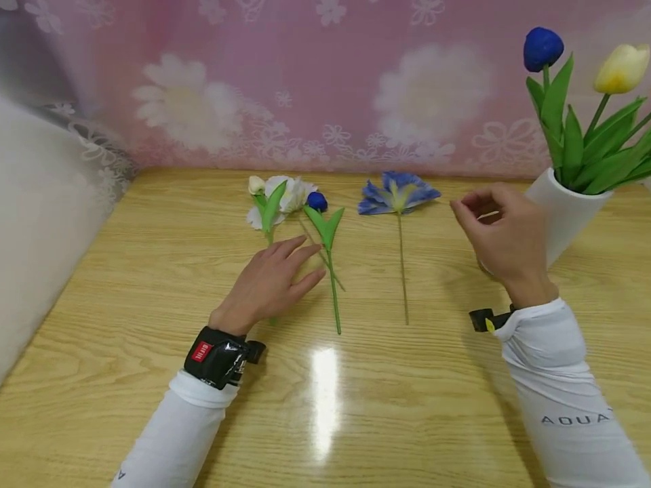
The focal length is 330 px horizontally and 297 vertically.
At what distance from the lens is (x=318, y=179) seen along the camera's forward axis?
651 millimetres

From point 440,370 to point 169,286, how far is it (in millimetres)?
420

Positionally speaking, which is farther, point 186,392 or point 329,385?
point 329,385

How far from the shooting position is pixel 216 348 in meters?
0.347

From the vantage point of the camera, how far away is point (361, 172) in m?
0.646

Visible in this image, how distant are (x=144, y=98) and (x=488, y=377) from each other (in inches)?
26.94

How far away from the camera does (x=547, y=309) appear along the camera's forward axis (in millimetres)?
301

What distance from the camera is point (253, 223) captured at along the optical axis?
58.0 centimetres

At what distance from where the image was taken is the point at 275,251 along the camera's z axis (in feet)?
1.436

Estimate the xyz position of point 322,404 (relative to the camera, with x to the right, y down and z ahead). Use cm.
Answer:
(-0.4, 22.0, 40.3)

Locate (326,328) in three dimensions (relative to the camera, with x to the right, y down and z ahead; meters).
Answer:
(0.002, 0.132, 0.463)

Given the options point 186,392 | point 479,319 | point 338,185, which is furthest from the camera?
point 338,185

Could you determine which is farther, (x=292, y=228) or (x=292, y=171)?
(x=292, y=171)

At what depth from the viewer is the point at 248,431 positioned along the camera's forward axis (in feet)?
1.287

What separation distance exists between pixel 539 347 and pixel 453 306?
0.590ft

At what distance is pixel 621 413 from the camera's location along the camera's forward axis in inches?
15.24

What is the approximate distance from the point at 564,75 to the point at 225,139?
0.501 meters

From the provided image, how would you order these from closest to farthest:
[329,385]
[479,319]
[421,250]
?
[479,319], [329,385], [421,250]

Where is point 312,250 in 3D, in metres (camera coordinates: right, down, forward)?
(-0.018, 0.009, 0.446)

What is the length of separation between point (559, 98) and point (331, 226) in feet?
1.153

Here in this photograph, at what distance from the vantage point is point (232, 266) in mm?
533

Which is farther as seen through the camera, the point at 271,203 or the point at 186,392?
the point at 271,203

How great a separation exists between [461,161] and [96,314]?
0.655 metres
